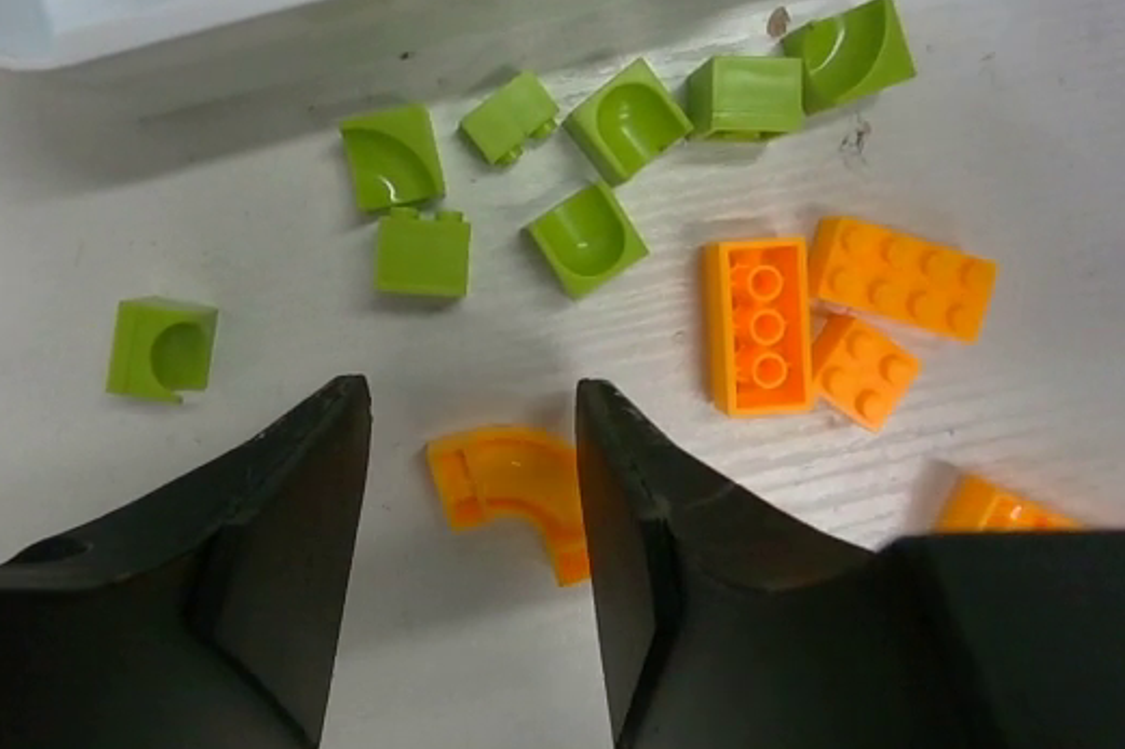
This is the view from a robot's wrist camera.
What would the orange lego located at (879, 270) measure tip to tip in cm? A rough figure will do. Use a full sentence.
Measured end to end, the orange lego located at (879, 270) is approximately 3 cm.
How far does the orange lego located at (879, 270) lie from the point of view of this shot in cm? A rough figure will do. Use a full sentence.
Relative to the camera, the orange lego located at (879, 270) sits at a depth of 15 cm.
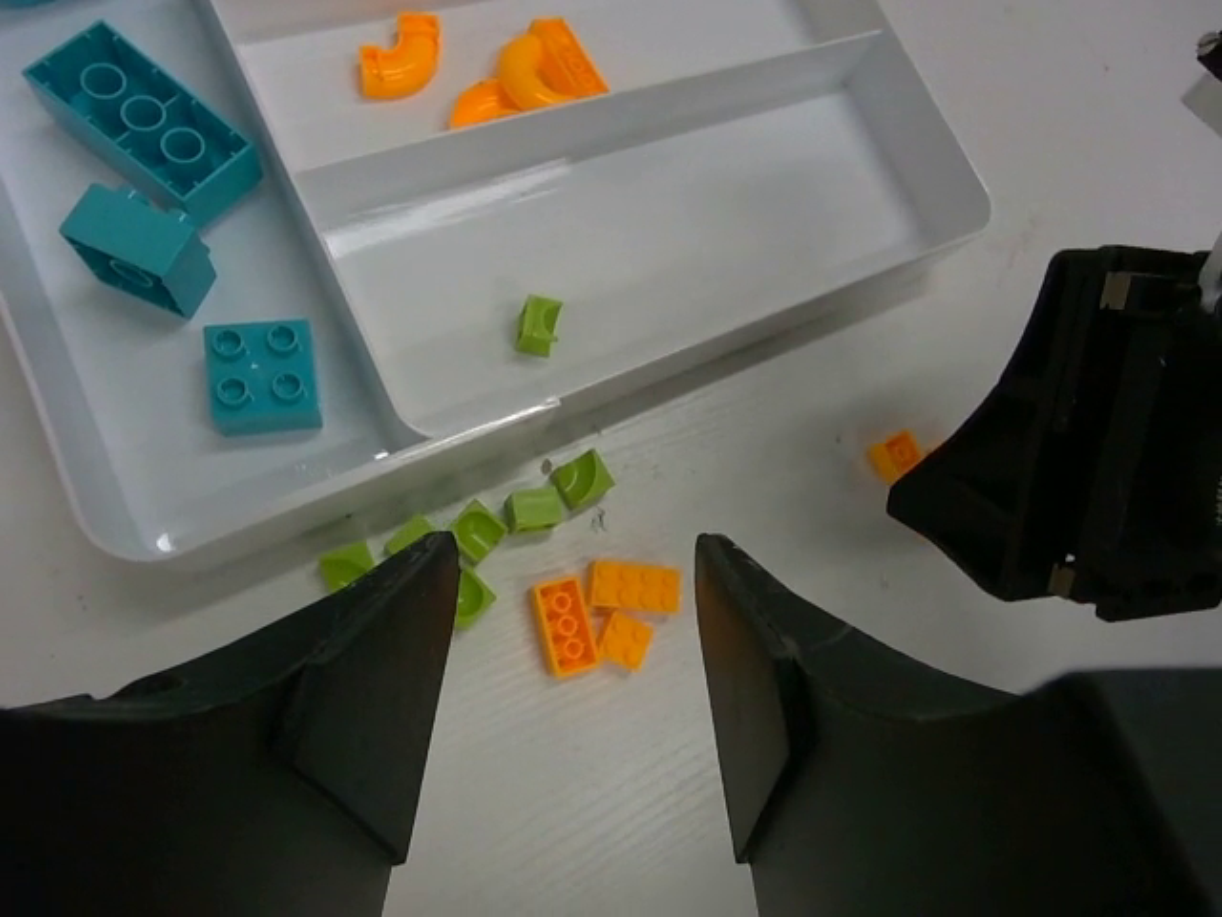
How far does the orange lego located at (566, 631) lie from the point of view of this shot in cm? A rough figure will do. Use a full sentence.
Relative to the camera, the orange lego located at (566, 631) sits at a depth of 25 cm.
